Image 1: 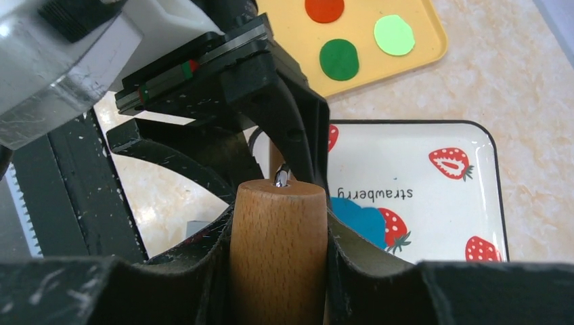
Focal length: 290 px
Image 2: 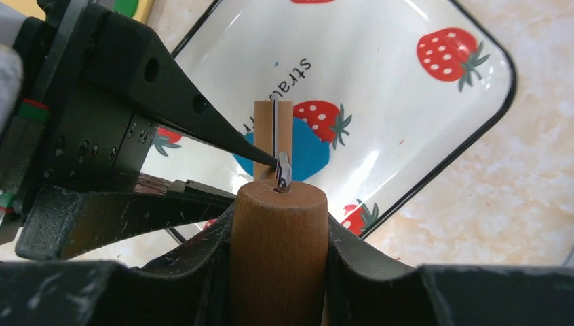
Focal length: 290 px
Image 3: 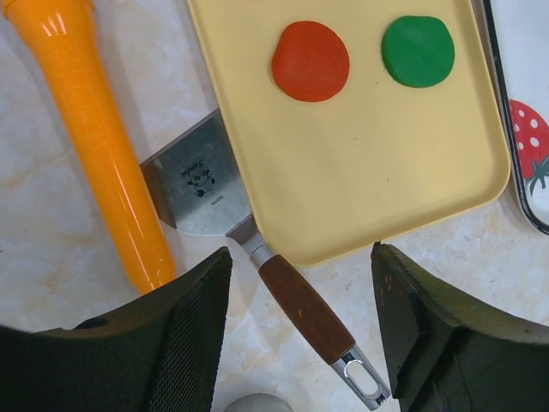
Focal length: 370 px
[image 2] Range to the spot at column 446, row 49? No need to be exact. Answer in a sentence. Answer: The z-distance from the camera to the spot at column 446, row 49 is 27 centimeters.
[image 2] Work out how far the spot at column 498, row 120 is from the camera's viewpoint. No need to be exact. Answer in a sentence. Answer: In camera coordinates, the spot at column 498, row 120 has a depth of 27 centimeters.
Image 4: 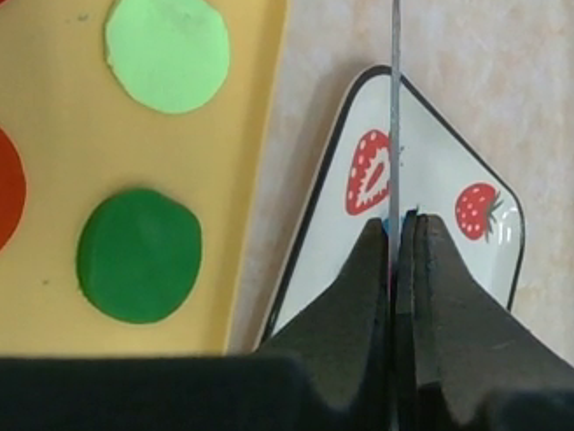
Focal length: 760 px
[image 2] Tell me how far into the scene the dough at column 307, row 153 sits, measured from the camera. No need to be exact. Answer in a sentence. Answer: The dough at column 307, row 153 has a depth from the camera of 30 centimeters.
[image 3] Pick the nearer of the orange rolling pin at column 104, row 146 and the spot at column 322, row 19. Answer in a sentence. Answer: Comparing the orange rolling pin at column 104, row 146 and the spot at column 322, row 19, the smaller distance from the camera belongs to the orange rolling pin at column 104, row 146.
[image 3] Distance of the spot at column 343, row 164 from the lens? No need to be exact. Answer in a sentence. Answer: The spot at column 343, row 164 lies at roughly 29 centimeters from the camera.
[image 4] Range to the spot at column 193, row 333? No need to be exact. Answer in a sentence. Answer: The camera is separated from the spot at column 193, row 333 by 38 centimeters.
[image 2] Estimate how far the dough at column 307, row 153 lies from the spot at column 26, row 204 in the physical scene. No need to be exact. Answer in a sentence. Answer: The estimated distance from the dough at column 307, row 153 to the spot at column 26, row 204 is 24 centimeters.
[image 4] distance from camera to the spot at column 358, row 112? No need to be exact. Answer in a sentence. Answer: The camera depth at the spot at column 358, row 112 is 46 centimeters.
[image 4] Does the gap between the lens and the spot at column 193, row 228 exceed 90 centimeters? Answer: No.
